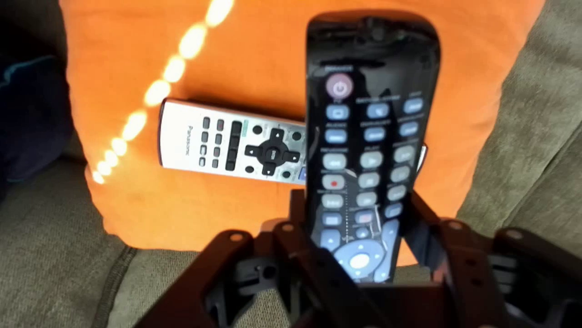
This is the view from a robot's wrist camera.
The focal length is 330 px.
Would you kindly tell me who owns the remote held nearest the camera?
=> Sorry, the photo can't show that.
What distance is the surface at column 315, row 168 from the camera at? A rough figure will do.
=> 5 inches.
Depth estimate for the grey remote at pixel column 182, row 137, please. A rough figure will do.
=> 9 inches.
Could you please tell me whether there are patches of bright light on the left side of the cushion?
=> Yes, a line of bright patches runs along its left side.
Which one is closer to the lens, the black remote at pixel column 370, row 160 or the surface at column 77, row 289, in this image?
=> The black remote at pixel column 370, row 160.
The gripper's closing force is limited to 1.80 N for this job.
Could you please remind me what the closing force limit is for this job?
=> It is 1.80 N.
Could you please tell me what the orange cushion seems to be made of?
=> Fabric, it seems.
